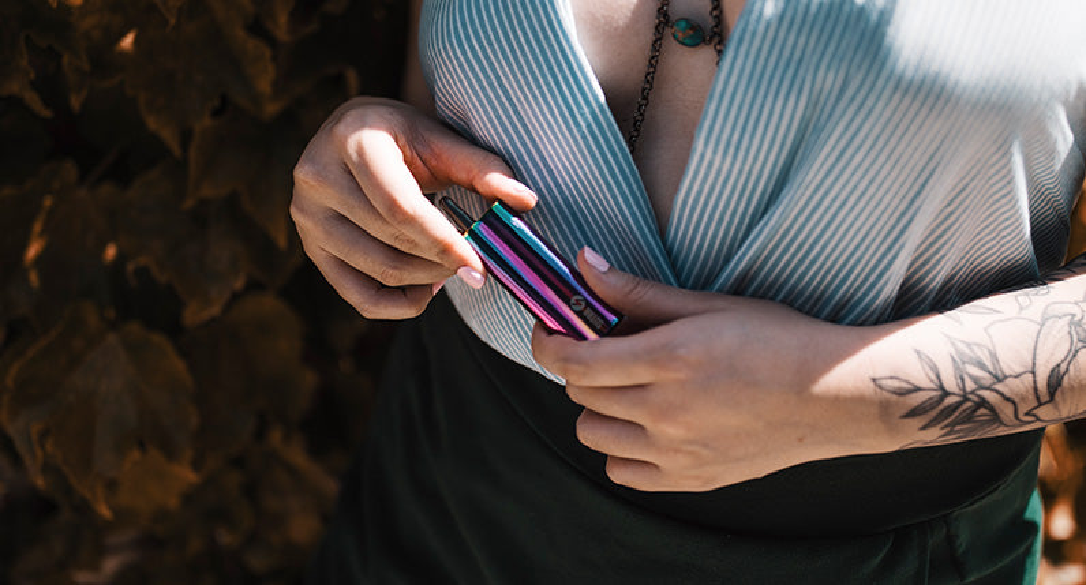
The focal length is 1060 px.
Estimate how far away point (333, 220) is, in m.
0.483
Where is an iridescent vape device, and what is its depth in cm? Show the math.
Pixel: (534, 272)
Endpoints: (446, 197), (606, 334)
Apparent size = sqrt((606 - 446)**2 + (334 - 197)**2) = 211 px
Physical size ~ 8.8 cm
Distance from the camera = focal length * physical size / apparent size = 1060 * 8.8 / 211 = 44.2 cm
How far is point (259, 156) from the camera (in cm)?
65.7
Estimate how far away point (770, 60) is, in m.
0.408
